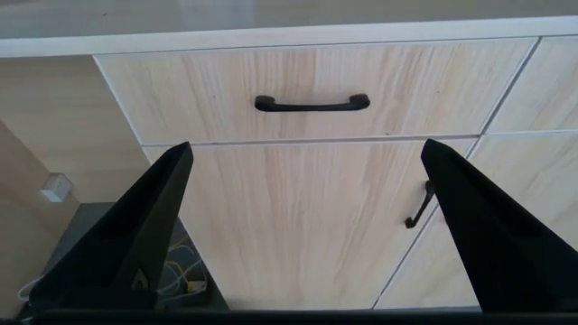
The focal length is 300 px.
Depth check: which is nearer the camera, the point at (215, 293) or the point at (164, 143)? point at (164, 143)
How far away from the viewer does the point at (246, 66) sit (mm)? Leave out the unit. 344
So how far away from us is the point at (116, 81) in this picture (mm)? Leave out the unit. 348
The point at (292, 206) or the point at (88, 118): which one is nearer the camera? point at (292, 206)
